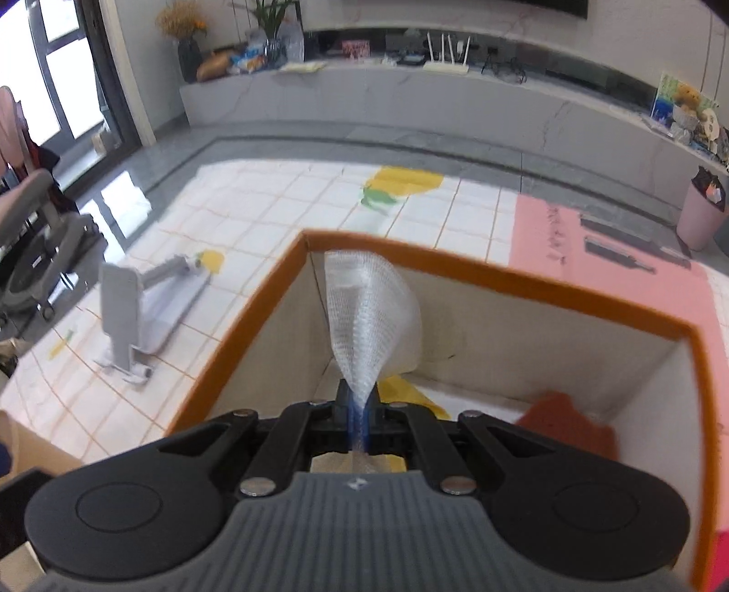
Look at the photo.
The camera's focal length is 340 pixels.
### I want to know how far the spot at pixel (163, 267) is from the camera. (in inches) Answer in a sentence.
The spot at pixel (163, 267) lies at roughly 10.9 inches from the camera.

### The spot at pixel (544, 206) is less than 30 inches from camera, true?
Yes

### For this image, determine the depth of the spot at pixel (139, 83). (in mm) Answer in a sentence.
Seen from the camera, the spot at pixel (139, 83) lies at a depth of 1494 millimeters.

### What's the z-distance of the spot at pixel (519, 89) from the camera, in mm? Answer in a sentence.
Looking through the camera, the spot at pixel (519, 89) is about 1082 millimeters away.

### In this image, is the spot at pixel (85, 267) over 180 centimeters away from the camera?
No

